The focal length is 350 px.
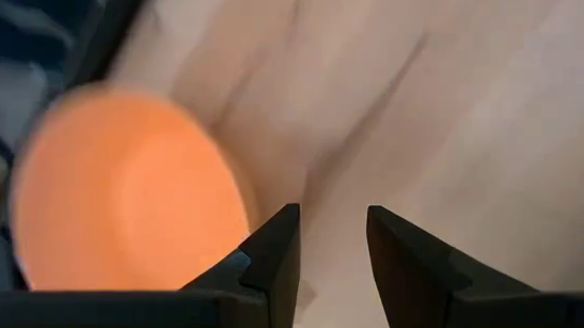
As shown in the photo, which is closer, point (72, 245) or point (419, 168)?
point (419, 168)

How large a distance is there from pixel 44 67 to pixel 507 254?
1.176 feet

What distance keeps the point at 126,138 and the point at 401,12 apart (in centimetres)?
19.9

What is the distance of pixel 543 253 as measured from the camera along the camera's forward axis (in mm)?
186

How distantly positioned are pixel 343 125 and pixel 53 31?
0.797 feet

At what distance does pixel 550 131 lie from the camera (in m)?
0.179

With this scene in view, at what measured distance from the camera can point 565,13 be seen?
0.171 meters

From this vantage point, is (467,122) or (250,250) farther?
(467,122)

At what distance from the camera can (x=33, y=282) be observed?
225 millimetres

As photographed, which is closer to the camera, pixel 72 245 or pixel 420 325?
pixel 420 325

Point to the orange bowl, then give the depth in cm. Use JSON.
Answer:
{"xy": [132, 193], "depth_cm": 26.6}

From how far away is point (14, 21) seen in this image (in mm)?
291

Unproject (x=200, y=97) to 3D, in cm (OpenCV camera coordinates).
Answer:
(-6.4, -4.6, 24.4)

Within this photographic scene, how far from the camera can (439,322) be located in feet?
0.202

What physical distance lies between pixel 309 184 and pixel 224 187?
62mm

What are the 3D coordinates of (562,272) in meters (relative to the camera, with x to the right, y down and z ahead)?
(0.150, 0.060, 0.184)

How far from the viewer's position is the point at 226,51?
234 millimetres

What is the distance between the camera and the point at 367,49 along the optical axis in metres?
0.205
